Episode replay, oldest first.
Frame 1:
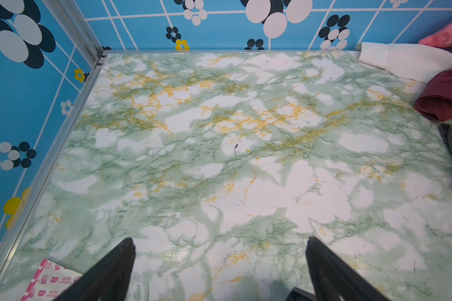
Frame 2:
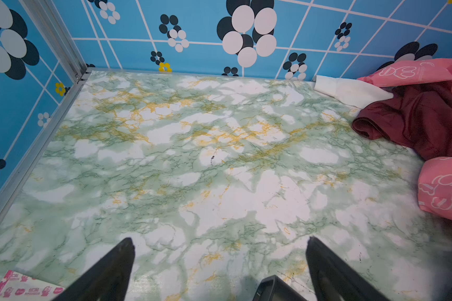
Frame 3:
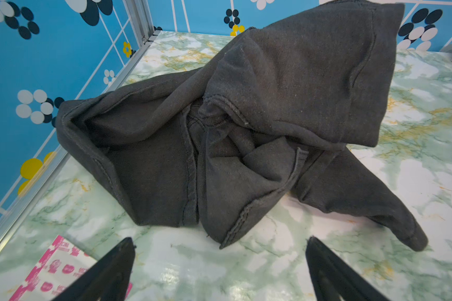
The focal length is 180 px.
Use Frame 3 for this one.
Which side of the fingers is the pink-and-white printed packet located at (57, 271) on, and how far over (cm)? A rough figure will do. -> Left: 14 cm.
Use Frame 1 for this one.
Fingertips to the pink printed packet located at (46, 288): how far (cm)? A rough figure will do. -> 29 cm.
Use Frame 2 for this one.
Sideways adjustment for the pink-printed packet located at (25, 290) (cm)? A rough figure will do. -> Left: 24 cm.
